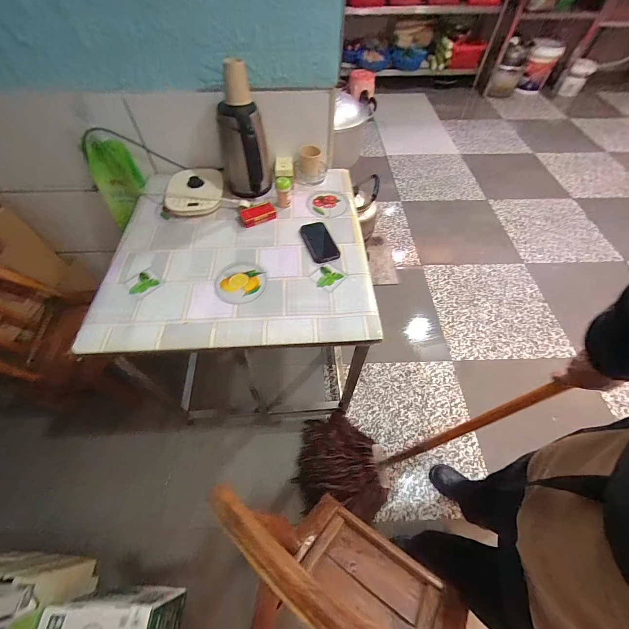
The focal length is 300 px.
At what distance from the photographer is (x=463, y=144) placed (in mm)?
2364

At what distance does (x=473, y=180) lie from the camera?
212.2cm

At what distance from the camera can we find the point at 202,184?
0.922 meters

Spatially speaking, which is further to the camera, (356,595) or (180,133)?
(180,133)

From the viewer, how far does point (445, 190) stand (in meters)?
2.028

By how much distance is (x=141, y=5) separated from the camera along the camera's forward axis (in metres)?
0.708

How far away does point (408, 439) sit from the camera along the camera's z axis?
1.158m

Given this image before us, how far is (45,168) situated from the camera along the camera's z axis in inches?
39.44

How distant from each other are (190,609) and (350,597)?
1.878 ft

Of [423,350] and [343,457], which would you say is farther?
[423,350]

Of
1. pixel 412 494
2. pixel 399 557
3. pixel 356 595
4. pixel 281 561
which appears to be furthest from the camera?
pixel 412 494

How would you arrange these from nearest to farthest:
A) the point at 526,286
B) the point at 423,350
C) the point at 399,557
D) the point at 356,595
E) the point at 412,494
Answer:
the point at 356,595, the point at 399,557, the point at 412,494, the point at 423,350, the point at 526,286

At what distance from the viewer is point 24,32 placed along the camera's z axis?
2.399 feet

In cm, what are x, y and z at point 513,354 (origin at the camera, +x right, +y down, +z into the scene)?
(90.5, 18.4, 136.6)

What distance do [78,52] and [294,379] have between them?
1231 mm

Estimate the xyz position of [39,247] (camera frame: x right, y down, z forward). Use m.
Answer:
(-1.051, -0.257, 1.126)

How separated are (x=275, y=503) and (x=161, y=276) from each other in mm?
831

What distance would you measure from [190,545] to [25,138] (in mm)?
1415

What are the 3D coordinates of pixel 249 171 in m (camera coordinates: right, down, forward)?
(-0.196, -0.427, 0.887)

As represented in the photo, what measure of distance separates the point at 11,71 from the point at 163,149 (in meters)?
0.373

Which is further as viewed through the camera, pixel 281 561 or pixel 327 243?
pixel 327 243

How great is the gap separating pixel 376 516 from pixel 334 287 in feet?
2.684

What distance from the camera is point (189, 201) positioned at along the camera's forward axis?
0.893m
